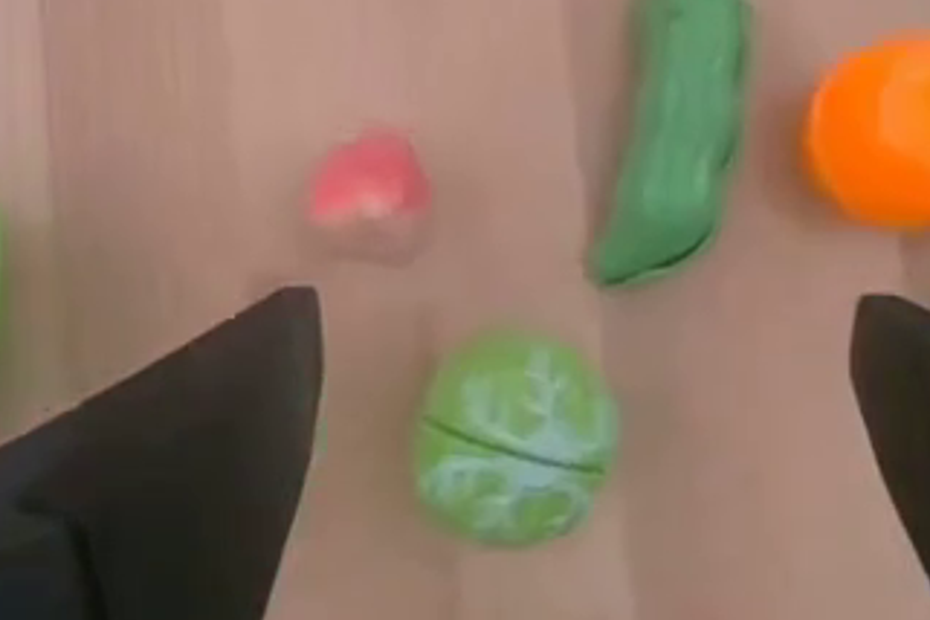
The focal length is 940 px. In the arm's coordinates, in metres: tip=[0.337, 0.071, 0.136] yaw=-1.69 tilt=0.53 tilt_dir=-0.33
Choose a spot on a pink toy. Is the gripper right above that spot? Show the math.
Pink toy: pixel (369, 189)
Where the gripper would land: (492, 340)
Error right in the image ≈ -0.031 m
Error up in the image ≈ 0.037 m
Image right, in the arm's axes = (cos(yaw), sin(yaw)) = (cos(-1.69), sin(-1.69)) = (-0.119, -0.993)
Image up, in the arm's axes = (-sin(yaw), cos(yaw)) = (0.993, -0.119)
Move = error right × image right + error up × image up = -0.031 × (-0.119, -0.993) + 0.037 × (0.993, -0.119) = (0.040, 0.026) m
Target = tip + move = (0.337, 0.071) + (0.040, 0.026) = (0.377, 0.097) m
Distance to move = √(0.040² + 0.026²) = 0.048 m
Lined up (within 0.02 m)? 0.048 ≥ 0.02, so no
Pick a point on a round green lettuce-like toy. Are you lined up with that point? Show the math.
Round green lettuce-like toy: pixel (514, 436)
Where the gripper would land: (492, 340)
Error right in the image ≈ 0.004 m
Error up in the image ≈ -0.021 m
Image right, in the arm's axes = (cos(yaw), sin(yaw)) = (cos(-1.69), sin(-1.69)) = (-0.119, -0.993)
Image up, in the arm's axes = (-sin(yaw), cos(yaw)) = (0.993, -0.119)
Move = error right × image right + error up × image up = 0.004 × (-0.119, -0.993) + (-0.021) × (0.993, -0.119) = (-0.021, -0.001) m
Target = tip + move = (0.337, 0.071) + (-0.021, -0.001) = (0.316, 0.070) m
Distance to move = √((-0.021)² + (-0.001)²) = 0.021 m
Lined up (within 0.02 m)? 0.021 ≥ 0.02, so no
